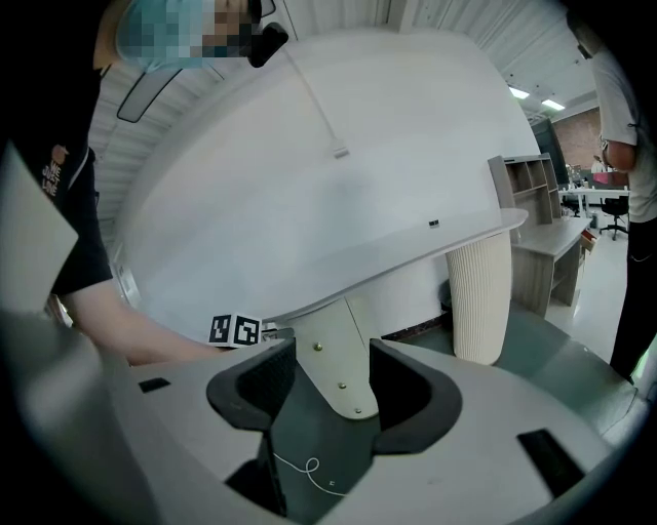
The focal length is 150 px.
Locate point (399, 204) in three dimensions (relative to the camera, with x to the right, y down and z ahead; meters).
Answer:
(0.412, -0.350, 0.839)

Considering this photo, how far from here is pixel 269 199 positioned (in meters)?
0.900

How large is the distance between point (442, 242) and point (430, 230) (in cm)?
25.4

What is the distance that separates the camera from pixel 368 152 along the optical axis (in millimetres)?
787

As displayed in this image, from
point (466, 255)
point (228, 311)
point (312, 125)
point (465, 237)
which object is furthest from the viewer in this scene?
point (228, 311)

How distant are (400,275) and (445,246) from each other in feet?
1.965

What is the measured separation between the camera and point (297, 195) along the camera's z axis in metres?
0.882

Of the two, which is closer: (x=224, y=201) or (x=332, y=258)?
(x=332, y=258)

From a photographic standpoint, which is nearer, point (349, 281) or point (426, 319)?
point (349, 281)

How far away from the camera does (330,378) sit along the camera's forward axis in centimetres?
52.2

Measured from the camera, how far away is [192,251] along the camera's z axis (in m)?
1.038

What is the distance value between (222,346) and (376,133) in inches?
46.06

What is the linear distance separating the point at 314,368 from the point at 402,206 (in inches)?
37.04

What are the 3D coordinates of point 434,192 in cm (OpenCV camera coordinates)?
(64.2, -43.9, 79.7)

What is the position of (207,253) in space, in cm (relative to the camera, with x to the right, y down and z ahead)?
(-95.7, -7.6, 102.6)

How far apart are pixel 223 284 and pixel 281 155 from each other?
3.374 feet

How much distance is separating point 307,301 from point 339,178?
0.761m

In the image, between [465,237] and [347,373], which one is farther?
[347,373]

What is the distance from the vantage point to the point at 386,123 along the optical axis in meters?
0.728

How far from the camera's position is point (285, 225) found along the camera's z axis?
92.8 cm

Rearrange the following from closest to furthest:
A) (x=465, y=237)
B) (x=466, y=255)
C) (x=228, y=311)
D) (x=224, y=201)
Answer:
1. (x=465, y=237)
2. (x=466, y=255)
3. (x=224, y=201)
4. (x=228, y=311)

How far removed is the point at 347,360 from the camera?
506mm

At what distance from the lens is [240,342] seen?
23.9 centimetres
